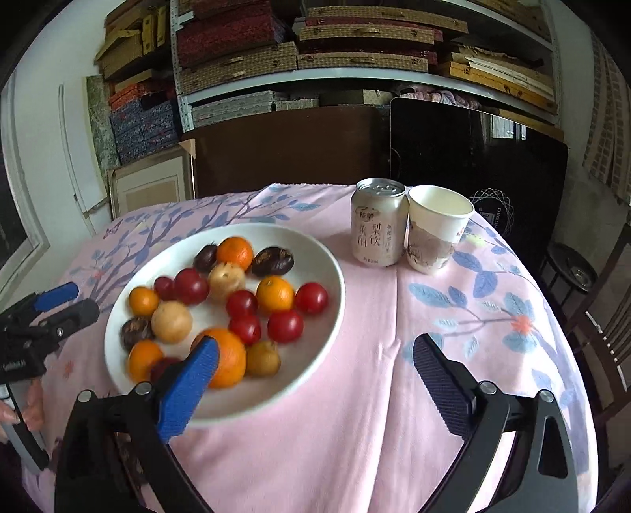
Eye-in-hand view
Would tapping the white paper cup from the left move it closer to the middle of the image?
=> no
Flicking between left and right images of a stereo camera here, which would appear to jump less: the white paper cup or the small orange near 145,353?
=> the white paper cup
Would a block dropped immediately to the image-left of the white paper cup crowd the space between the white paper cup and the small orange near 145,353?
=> yes
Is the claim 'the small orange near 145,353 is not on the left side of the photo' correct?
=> no
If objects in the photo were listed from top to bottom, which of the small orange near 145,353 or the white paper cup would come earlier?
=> the white paper cup
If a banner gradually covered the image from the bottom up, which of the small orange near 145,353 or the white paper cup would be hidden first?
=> the small orange
